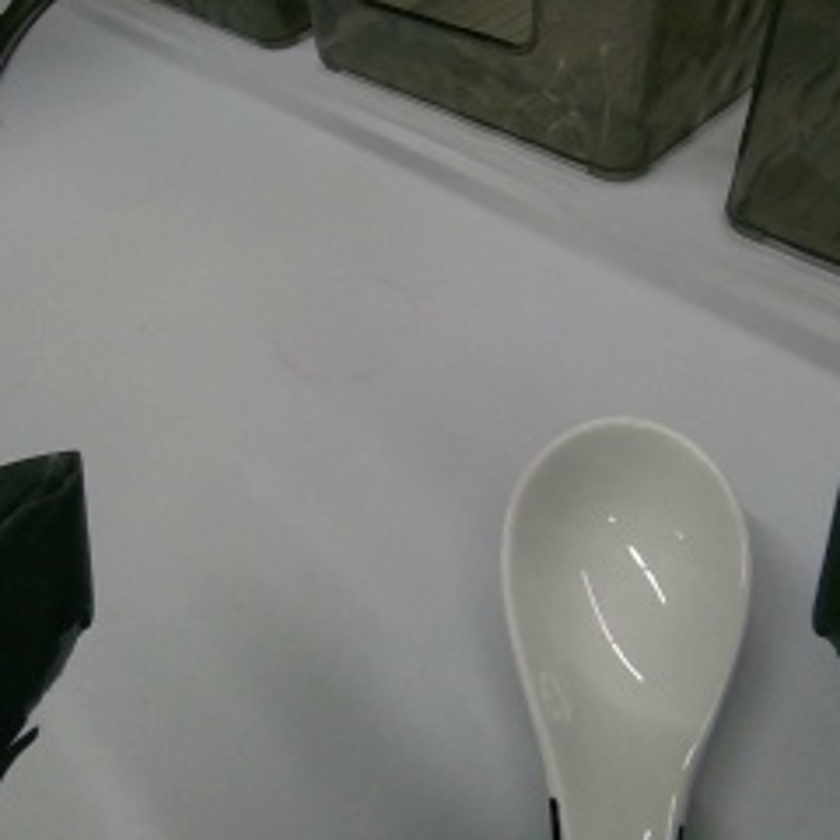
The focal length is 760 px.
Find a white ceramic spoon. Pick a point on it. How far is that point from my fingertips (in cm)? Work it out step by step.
Where the fingertips would meet: pixel (434, 464), depth ≈ 11.2 cm
White ceramic spoon: pixel (624, 530), depth ≈ 14.4 cm
Ahead = object depth − fingertip depth = 14.4 − 11.2 = 3.2 cm
Right of the fingertips ≈ 3.9 cm
Down from the fingertips ≈ 1.4 cm
Distance = √(ahead² + right² + down²) = √(3.2² + 3.9² + 1.4²) = 5.2 cm
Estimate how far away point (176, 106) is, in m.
0.300
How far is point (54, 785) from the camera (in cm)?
13.9
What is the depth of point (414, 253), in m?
0.220
